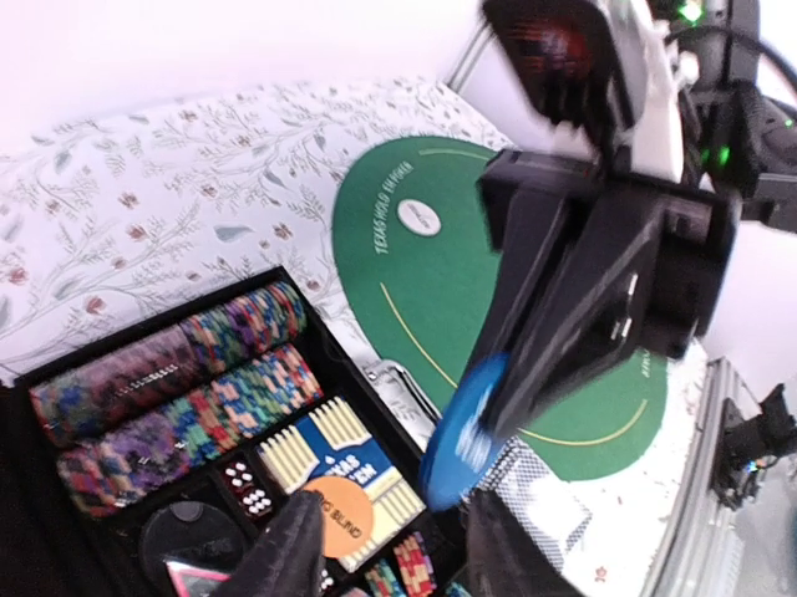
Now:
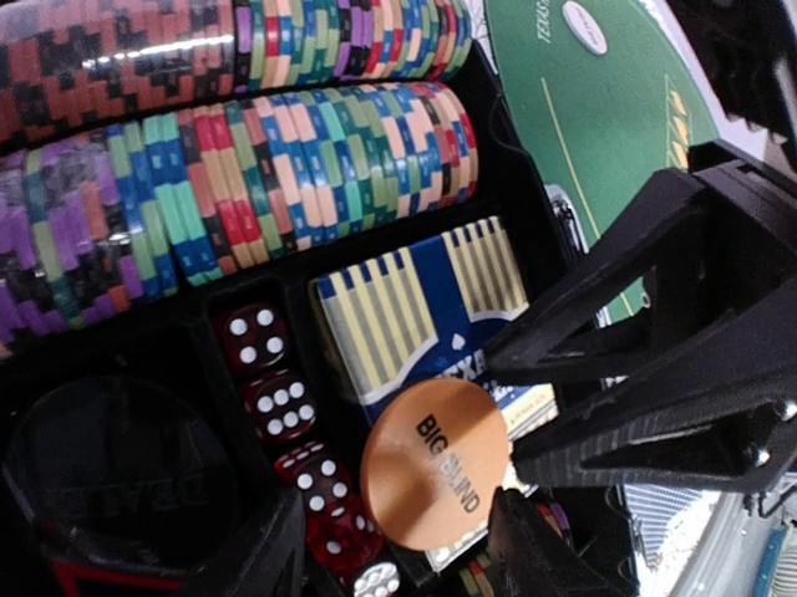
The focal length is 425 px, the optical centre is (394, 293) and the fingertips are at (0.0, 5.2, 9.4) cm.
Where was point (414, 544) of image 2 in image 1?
[327, 554]
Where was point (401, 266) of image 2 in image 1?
[291, 433]
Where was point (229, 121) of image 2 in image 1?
[204, 396]
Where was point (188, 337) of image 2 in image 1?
[211, 480]
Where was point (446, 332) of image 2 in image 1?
[321, 456]
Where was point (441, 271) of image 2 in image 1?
[312, 430]
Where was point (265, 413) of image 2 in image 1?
[248, 504]
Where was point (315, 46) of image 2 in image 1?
[230, 350]
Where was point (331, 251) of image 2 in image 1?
[261, 435]
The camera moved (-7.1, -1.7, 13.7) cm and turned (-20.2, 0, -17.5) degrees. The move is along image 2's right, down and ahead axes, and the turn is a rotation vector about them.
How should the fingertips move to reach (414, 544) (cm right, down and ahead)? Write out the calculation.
In image 1: (327, 554)
Lens distortion: too large to triangulate
Estimated depth ≈ 9.8 cm
Right of the camera ≈ 0.5 cm
Down from the camera ≈ 6.6 cm
From the fingertips = (right, down, depth) - fingertips = (0.5, 6.6, 9.8) - (0.0, 5.2, 9.4) = (0.5, 1.4, 0.4) cm
Between the fingers? maybe
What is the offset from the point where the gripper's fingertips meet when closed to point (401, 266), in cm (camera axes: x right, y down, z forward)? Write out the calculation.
In image 1: (291, 433)
Lens distortion: too large to triangulate
Estimated depth ≈ 10.8 cm
Right of the camera = (x - centre x) · depth / focal length = (401 - 394) · 10.8 / 425 = 0.2 cm
Down from the camera = (y - centre y) · depth / focal length = (266 - 293) · 10.8 / 425 = -0.7 cm
From the fingertips = (right, down, depth) - fingertips = (0.2, -0.7, 10.8) - (0.0, 5.2, 9.4) = (0.2, -5.9, 1.4) cm
Between the fingers? no
